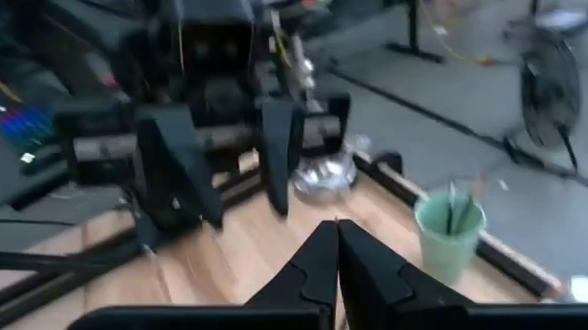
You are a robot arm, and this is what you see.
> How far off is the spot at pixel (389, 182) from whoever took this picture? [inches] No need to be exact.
It's roughly 24in from the lens.
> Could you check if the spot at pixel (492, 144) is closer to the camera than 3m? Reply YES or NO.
YES
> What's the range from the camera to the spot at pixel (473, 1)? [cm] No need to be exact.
369cm from the camera.
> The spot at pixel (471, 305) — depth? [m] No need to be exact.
0.03m or so.
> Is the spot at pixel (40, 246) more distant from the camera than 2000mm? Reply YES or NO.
NO
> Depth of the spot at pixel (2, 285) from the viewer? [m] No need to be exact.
About 0.61m.
